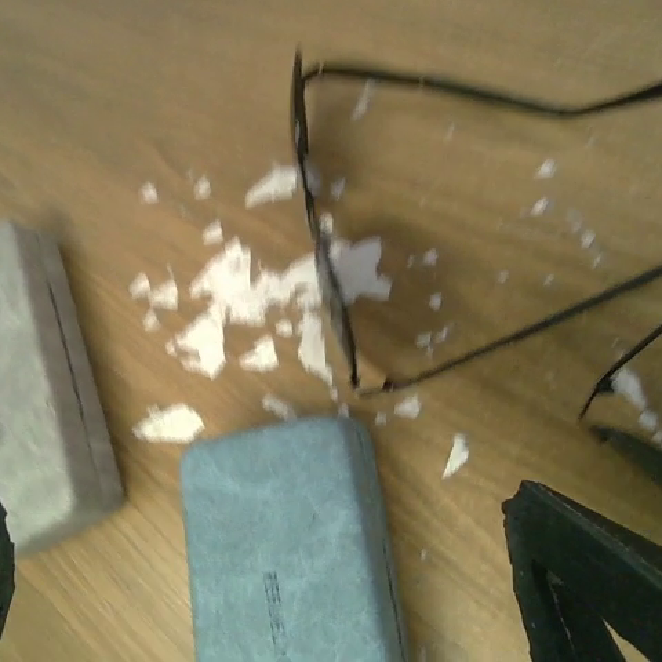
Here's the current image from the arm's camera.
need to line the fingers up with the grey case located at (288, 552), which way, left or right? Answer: right
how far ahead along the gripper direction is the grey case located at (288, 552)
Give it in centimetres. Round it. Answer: about 5cm
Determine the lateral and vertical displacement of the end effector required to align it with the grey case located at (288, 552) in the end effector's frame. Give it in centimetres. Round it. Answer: right 1cm / down 7cm
